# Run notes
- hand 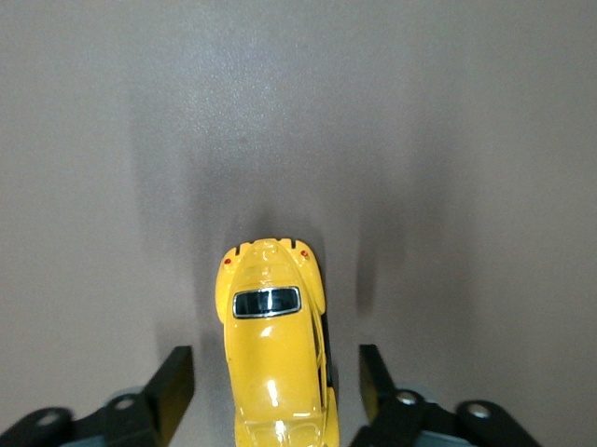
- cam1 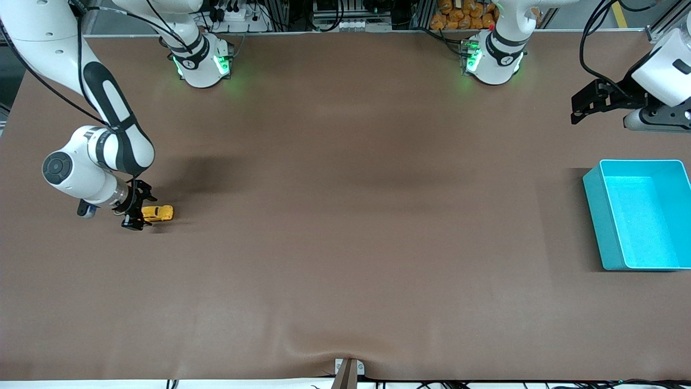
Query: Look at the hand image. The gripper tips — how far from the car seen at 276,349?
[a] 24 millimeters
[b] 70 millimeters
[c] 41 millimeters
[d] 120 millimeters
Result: a
